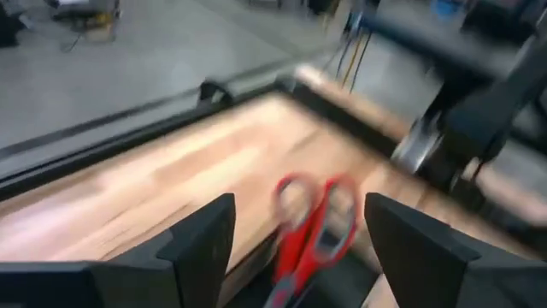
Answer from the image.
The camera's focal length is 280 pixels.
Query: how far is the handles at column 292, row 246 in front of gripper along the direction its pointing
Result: approx. 10.2 cm
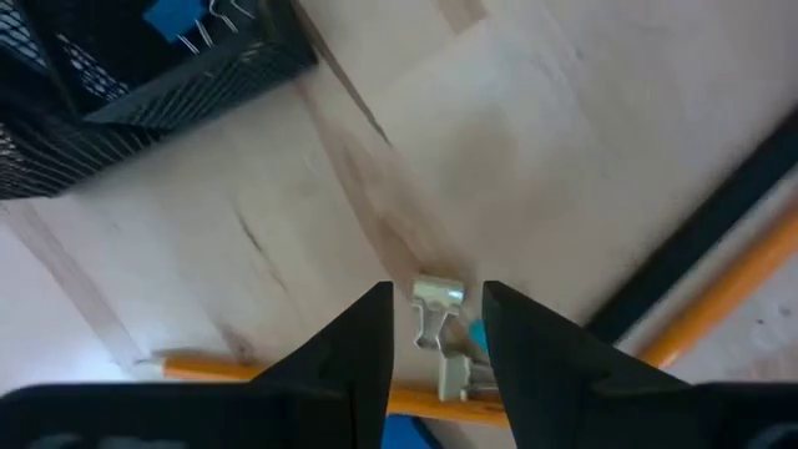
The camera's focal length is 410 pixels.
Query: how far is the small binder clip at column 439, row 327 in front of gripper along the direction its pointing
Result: approx. 1.8 cm
